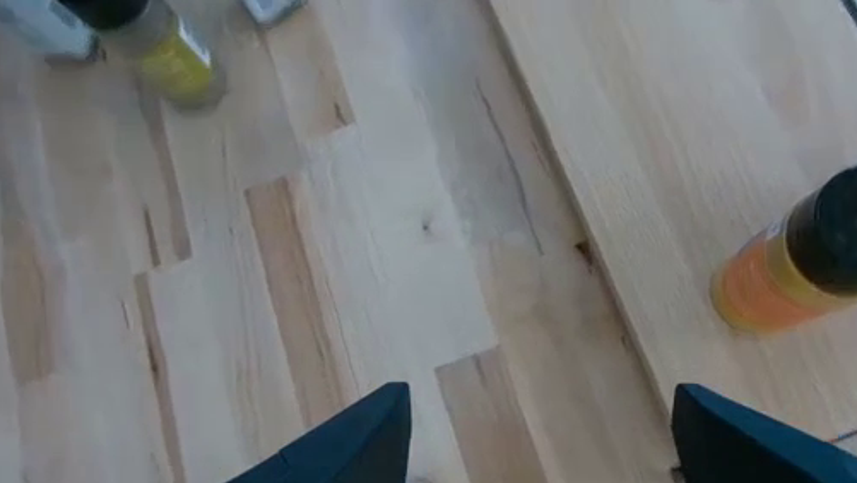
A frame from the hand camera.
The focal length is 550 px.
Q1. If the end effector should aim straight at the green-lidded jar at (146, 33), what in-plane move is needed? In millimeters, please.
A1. left: 215 mm, up: 95 mm

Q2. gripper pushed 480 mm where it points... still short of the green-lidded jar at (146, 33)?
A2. no

